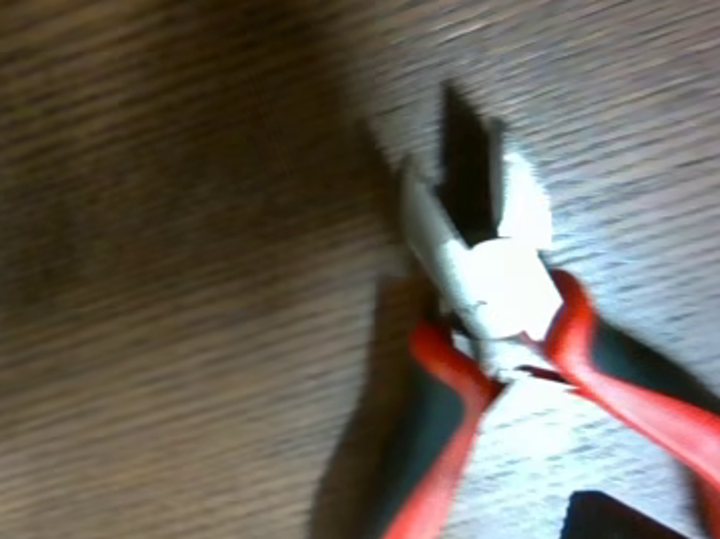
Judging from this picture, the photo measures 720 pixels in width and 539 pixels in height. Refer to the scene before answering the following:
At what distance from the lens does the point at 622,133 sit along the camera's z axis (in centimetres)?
9.8

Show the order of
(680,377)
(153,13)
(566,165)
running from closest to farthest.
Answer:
(153,13) → (566,165) → (680,377)

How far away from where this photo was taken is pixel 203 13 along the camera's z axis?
0.253 ft

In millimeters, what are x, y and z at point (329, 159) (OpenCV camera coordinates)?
(-4, -15, 89)

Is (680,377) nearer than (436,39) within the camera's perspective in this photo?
No

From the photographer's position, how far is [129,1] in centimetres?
7.4

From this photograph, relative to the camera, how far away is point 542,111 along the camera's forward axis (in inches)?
3.69

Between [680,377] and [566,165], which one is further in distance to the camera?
[680,377]

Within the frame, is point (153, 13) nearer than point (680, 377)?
Yes

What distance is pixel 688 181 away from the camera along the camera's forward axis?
104 millimetres

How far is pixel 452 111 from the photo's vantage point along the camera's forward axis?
90mm

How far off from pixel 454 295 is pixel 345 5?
4.0cm

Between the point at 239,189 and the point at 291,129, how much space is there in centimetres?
1.1

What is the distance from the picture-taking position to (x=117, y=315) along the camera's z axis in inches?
3.57

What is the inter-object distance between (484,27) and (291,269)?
40 millimetres

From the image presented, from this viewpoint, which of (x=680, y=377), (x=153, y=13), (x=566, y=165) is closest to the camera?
(x=153, y=13)

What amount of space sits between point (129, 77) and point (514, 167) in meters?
0.050

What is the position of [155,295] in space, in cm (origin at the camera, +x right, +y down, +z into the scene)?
(-3.0, 0.4, 9.1)

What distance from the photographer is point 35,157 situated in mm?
79

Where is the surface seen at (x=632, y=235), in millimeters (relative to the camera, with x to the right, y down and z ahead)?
(40, -5, 106)

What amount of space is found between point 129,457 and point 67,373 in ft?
0.062

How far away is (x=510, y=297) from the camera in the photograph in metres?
0.093

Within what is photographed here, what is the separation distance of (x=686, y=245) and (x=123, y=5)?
89 mm
